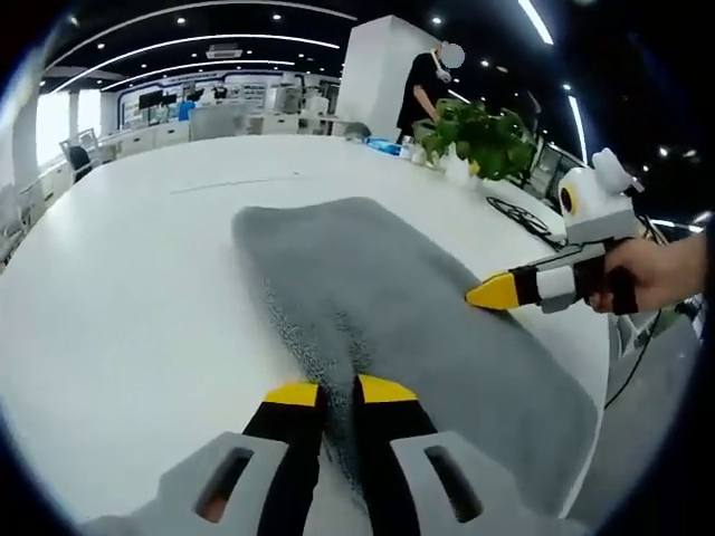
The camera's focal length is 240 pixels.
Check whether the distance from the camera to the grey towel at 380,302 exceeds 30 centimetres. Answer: No
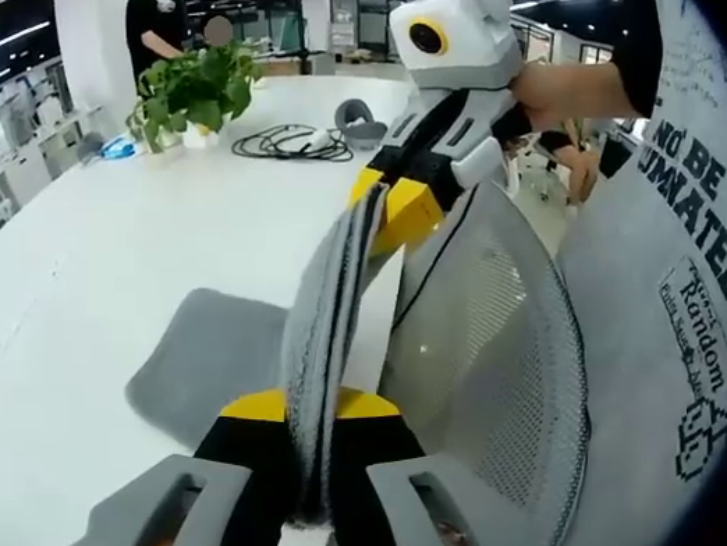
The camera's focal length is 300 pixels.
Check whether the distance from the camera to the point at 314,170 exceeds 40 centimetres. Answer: Yes
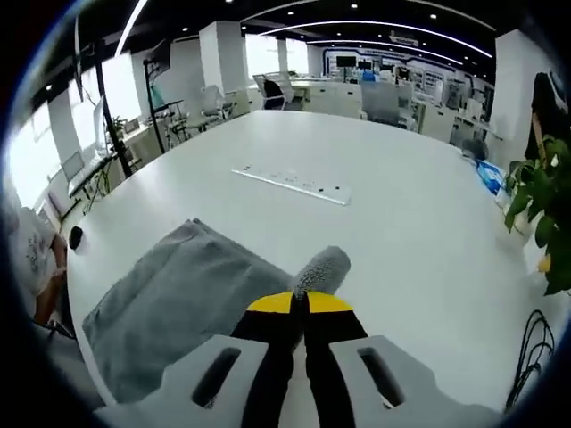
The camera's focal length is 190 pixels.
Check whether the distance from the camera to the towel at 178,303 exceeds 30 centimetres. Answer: No
